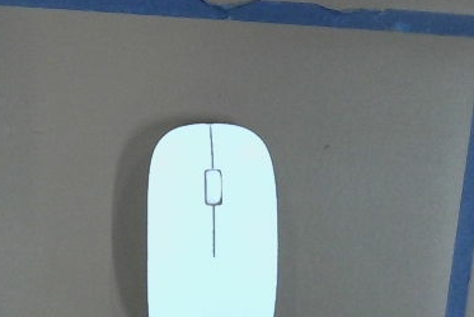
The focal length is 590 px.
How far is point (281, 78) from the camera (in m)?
0.265
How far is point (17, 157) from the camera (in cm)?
26.4
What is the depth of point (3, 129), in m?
0.262
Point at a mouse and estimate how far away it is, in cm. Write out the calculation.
Location: (212, 222)
Opposite edges: (148, 243), (277, 243)
Span in the image = 277 - 148 = 129 px
True span ≈ 5.5 cm
Depth = focal length × true span / span in the image = 590 × 5.5 / 129 = 25.2 cm
